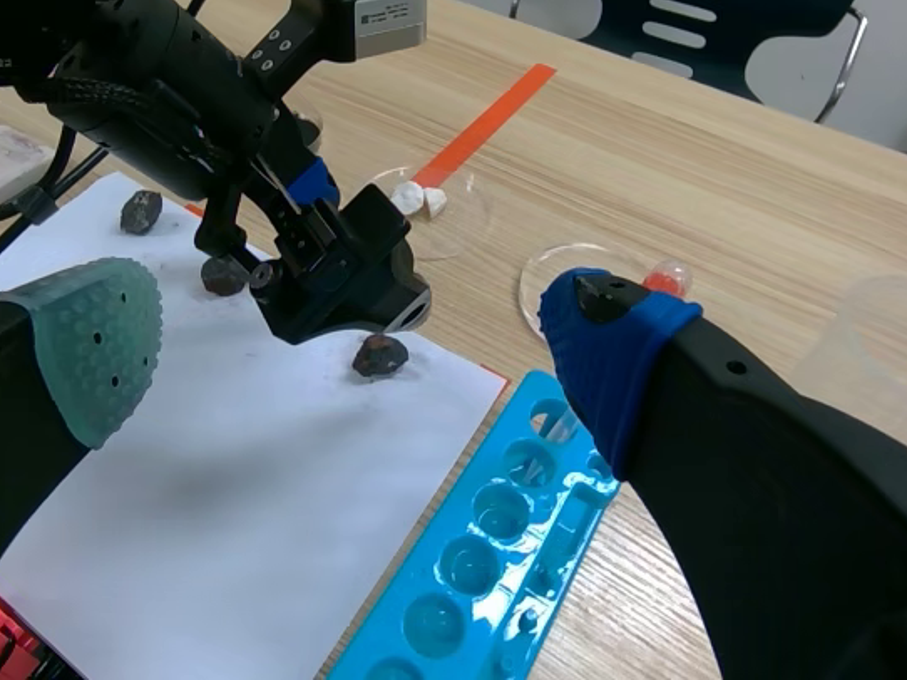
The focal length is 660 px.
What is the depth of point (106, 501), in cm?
29.2
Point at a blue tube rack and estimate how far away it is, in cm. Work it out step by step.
Pixel: (512, 546)
Opposite edges: (429, 521), (559, 607)
Size in pixels = sqrt((559 - 429)^2 + (607 - 521)^2) = 156 px
Physical size: about 6.2 cm
Distance from the camera = focal length * physical size / size in pixels = 660 * 6.2 / 156 = 26.2 cm
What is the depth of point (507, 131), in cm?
51.0
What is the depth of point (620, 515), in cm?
30.3
